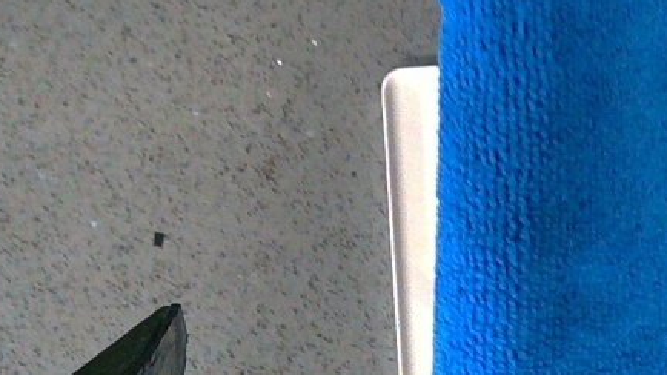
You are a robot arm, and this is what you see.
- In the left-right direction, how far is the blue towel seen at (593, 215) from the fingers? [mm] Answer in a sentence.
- To line the gripper up with the blue towel seen at (593, 215), it needs to move 39 mm right.
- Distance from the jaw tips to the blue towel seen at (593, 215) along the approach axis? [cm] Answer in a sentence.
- The approach-axis offset between the TCP and the blue towel seen at (593, 215) is 3.4 cm.
